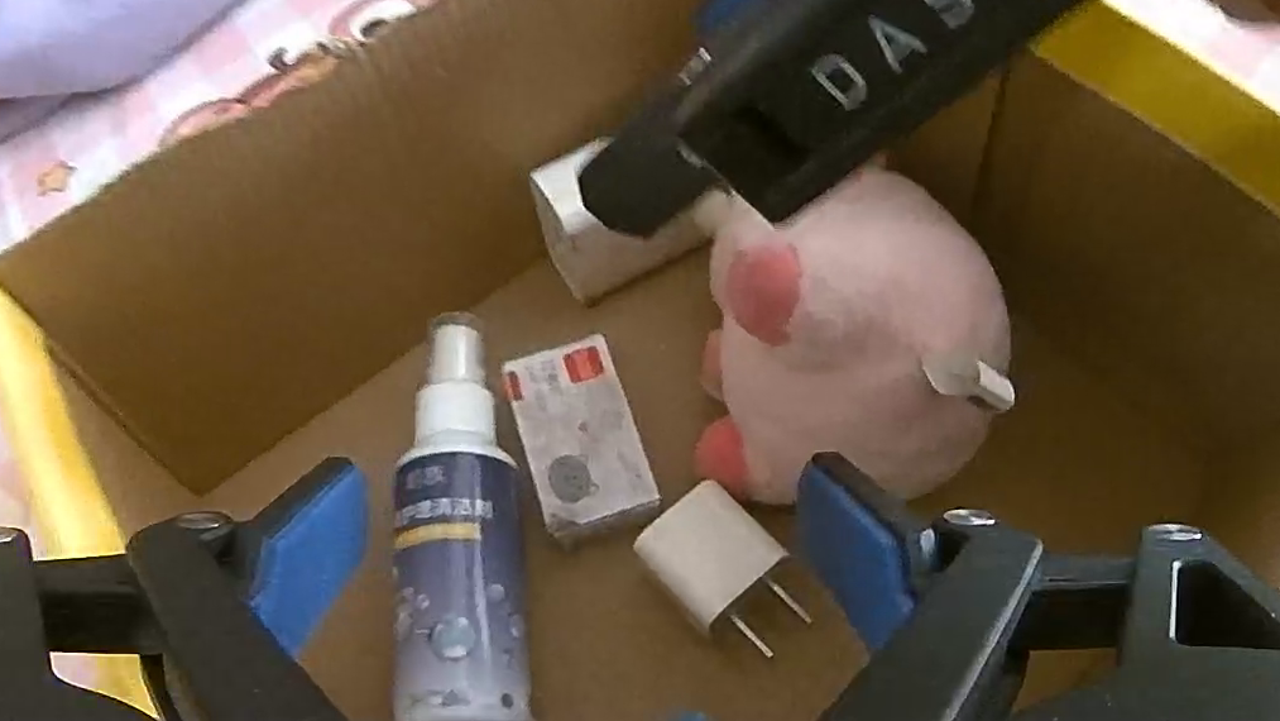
Input: If this photo were turned upside down, would the spray bottle @ (x=458, y=512) show up to the left or right of the pink plush toy? Return JSON.
Output: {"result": "right"}
Input: From which side of the photo should a sideways-moving cover start so that the spray bottle @ (x=458, y=512) stays visible longer than the white charger plug, right or left? Return JSON.
Output: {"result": "right"}
Input: Tapping the pink plush toy on its left edge sends it which way, away from the centre or toward the centre of the image? Return JSON.
Output: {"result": "away from the centre"}
Input: Gust hitting the cardboard box @ (x=281, y=184) on its outward-facing side: would it move right or left in the photo? Return JSON.
Output: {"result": "right"}
Input: Cropping in from just one edge, from which edge, top or bottom, would the white charger plug survive longer than the small printed packet @ (x=584, y=437)? Return JSON.
Output: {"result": "top"}
